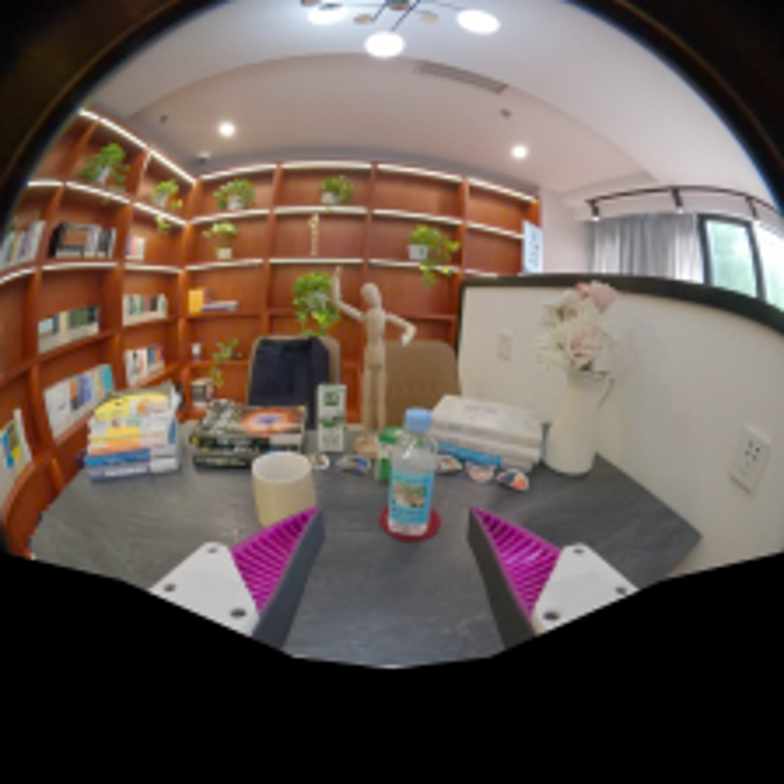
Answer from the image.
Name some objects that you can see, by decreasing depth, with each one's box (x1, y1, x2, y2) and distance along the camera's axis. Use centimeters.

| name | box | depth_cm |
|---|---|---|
| green potted plant | [210, 340, 242, 388] | 235.7 |
| green potted plant | [410, 224, 462, 287] | 229.7 |
| green potted plant | [290, 273, 340, 336] | 224.9 |
| green potted plant | [318, 175, 354, 206] | 202.5 |
| green potted plant | [203, 220, 238, 259] | 198.0 |
| green potted plant | [214, 178, 256, 210] | 187.1 |
| beige chair | [385, 340, 462, 427] | 125.0 |
| dark jacket | [248, 336, 329, 430] | 113.1 |
| book | [430, 396, 542, 448] | 59.9 |
| wooden mannequin figure | [332, 270, 416, 458] | 58.8 |
| white green box | [318, 385, 346, 452] | 56.5 |
| white vase | [542, 371, 612, 476] | 51.5 |
| cream mug | [252, 452, 315, 528] | 40.3 |
| clear plastic water bottle | [388, 410, 438, 539] | 34.0 |

